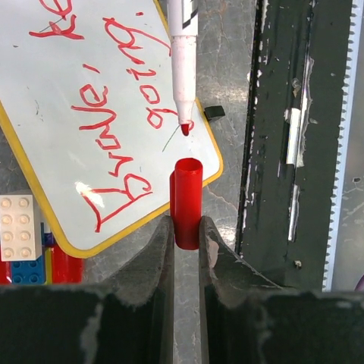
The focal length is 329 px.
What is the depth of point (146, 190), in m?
0.293
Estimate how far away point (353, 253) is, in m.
0.431
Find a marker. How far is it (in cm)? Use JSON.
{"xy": [182, 68], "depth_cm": 11.0}
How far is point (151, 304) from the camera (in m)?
0.067
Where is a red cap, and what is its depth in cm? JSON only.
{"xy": [186, 199], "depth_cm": 13.1}
